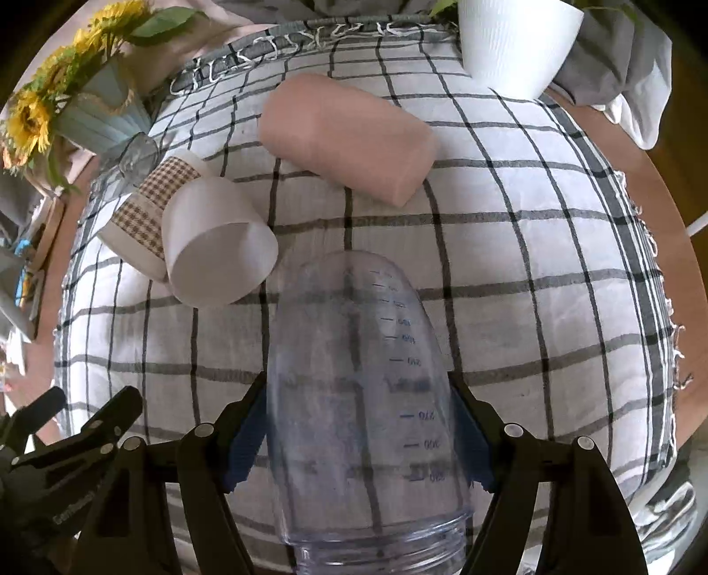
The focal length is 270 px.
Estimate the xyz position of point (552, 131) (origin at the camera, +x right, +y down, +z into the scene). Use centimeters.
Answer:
(20.3, -17.9, 18.5)

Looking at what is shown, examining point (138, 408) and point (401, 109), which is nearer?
point (138, 408)

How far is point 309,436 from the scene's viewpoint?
7.9 cm

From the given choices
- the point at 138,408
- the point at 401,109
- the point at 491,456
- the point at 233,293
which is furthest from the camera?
the point at 233,293

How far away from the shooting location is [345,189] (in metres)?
0.18

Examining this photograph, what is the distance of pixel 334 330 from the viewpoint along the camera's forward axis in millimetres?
101

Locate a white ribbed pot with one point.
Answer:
[513,40]

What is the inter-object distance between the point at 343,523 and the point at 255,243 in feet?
0.46

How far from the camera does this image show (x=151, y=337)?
0.17 metres

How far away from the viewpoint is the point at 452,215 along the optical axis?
6.70 inches

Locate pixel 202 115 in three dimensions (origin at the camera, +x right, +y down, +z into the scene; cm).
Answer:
(-20.2, -24.6, 24.8)

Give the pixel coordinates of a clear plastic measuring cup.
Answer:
(354, 375)

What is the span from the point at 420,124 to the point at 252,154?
0.16 metres

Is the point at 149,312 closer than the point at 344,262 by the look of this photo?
No

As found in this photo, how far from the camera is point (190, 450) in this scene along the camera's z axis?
62 millimetres

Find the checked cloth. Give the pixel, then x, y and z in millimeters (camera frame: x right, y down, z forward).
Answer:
(531, 265), at (117, -26, 155)

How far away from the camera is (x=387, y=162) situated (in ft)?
0.43

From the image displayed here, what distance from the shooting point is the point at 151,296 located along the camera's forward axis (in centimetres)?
18.2

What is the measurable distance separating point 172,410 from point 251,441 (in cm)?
12.7
